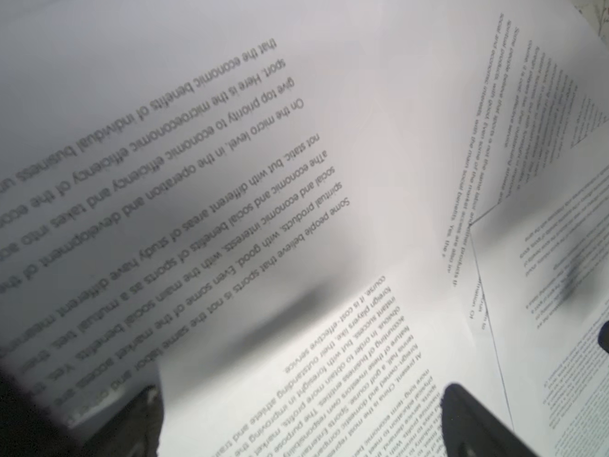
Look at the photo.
> Estimate depth: the paper located at (x=567, y=248).
1. 20.0 centimeters 2. 40.1 centimeters
1
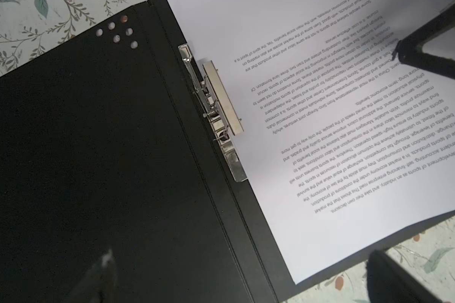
> Estimate depth: the page located at (x=362, y=145).
1. 109.3 centimeters 2. 235.3 centimeters 3. 50.8 centimeters 4. 23.6 centimeters
4
